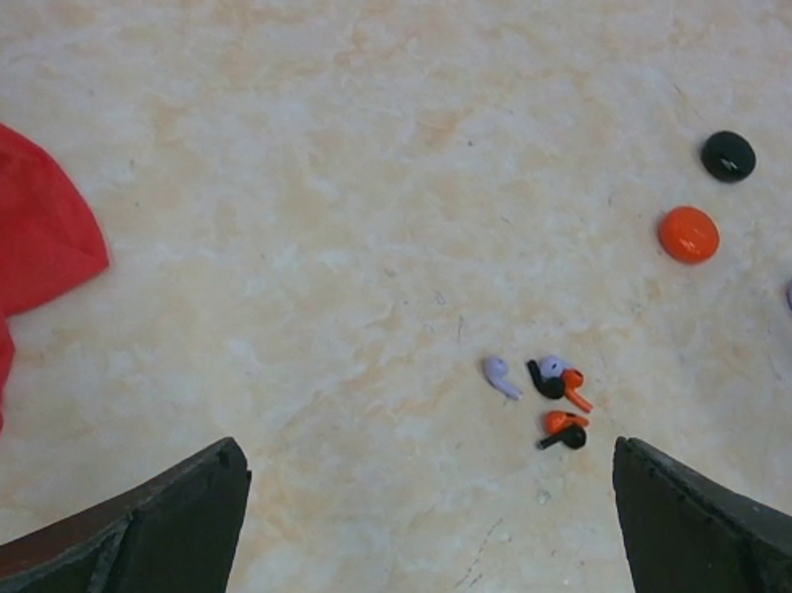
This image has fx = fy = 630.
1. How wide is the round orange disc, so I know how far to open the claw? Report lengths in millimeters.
49 millimeters
